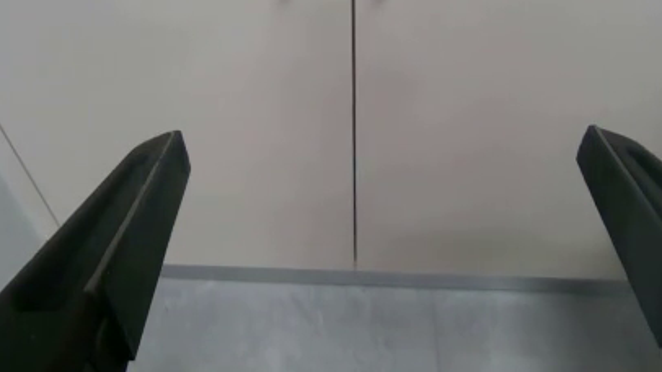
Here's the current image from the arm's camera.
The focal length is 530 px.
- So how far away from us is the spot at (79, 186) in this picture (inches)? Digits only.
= 24.8
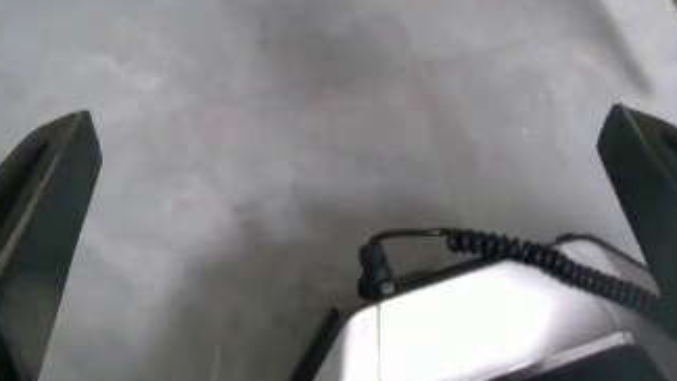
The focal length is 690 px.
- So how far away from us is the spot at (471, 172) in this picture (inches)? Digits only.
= 33.3
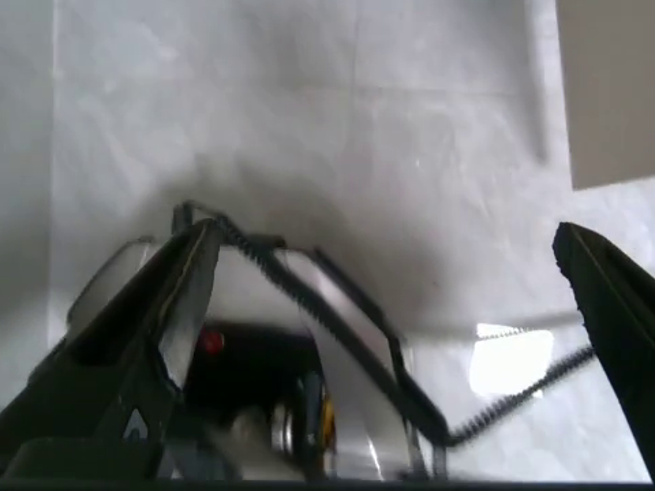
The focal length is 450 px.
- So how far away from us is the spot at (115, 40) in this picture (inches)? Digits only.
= 31.6
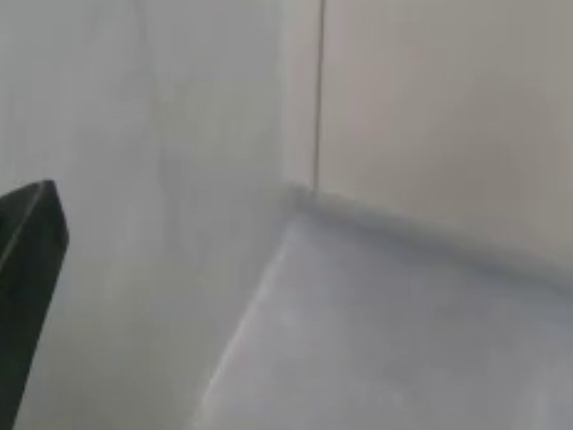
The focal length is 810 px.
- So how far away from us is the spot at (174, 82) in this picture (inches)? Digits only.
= 20.2
